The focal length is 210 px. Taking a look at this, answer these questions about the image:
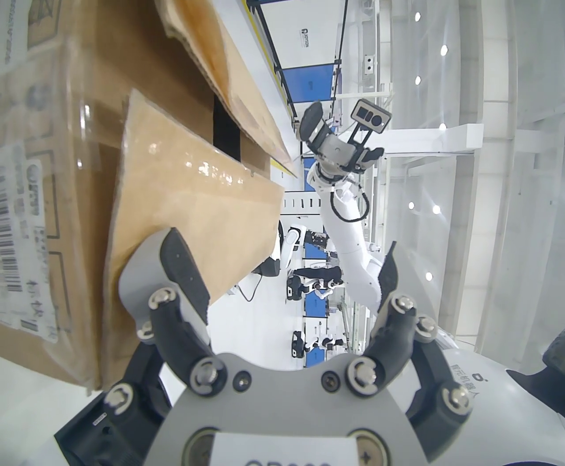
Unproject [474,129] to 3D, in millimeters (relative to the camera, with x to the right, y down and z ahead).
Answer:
(3652, -2036, 3898)

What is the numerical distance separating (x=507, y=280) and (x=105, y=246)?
20.243 ft

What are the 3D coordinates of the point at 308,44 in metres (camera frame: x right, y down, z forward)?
(0.275, -2.641, 2.832)

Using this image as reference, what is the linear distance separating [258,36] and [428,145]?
12.883 ft

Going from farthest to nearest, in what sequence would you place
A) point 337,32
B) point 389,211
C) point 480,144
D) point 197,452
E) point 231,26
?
point 389,211 → point 480,144 → point 337,32 → point 231,26 → point 197,452

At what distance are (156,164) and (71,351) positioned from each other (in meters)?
0.088

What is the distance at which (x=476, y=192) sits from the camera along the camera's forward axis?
419.0 cm

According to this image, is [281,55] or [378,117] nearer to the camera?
[378,117]

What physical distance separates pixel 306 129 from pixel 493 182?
18.663 feet

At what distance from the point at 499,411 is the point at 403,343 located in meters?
0.444

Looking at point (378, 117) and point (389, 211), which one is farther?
point (389, 211)

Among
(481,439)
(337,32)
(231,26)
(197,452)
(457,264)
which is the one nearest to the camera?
(197,452)

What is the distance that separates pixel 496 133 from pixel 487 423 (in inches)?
226.62

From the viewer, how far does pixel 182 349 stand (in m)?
0.068

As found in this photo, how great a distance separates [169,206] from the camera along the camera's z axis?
0.110 metres

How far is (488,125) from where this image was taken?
152.80 inches

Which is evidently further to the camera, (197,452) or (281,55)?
(281,55)

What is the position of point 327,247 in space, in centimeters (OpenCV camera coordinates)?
(43.2, 15.7, 229.9)

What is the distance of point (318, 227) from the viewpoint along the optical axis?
10.752ft

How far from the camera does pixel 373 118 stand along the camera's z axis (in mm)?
364

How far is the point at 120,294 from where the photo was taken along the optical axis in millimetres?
81

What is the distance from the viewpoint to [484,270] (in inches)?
173.57

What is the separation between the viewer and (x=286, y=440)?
1.84 inches
